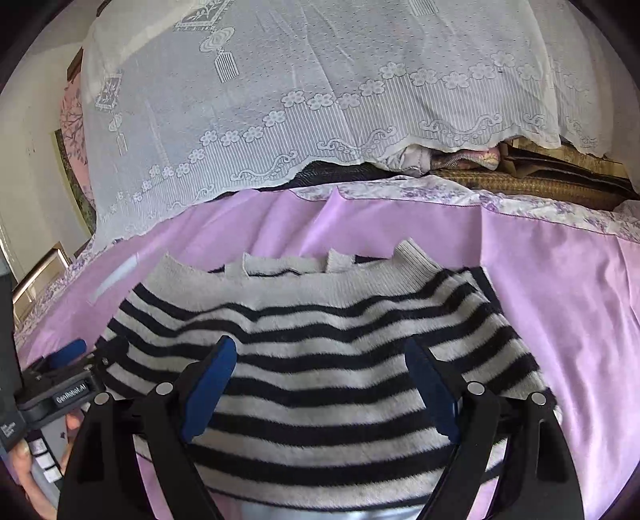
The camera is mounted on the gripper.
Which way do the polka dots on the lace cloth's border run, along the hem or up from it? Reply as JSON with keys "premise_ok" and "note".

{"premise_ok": false, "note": "The lace cloth's border has no polka dots; it has a row of flower shapes and scrolling motifs."}

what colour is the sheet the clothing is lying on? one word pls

Purple

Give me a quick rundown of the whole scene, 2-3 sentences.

A striped knit garment is laid on a light purple fabric cover, with the gripper's dark jaws reaching over its near edge. Behind it, a pale lace cloth with floral trim is draped over a pile of what look like folded textiles. Part of a hand shows at the lower left, by the gripper.

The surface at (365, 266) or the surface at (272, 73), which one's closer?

surface at (365, 266)

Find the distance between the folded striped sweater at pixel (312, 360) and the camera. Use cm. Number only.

17.2

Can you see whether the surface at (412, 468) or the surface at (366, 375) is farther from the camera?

surface at (366, 375)

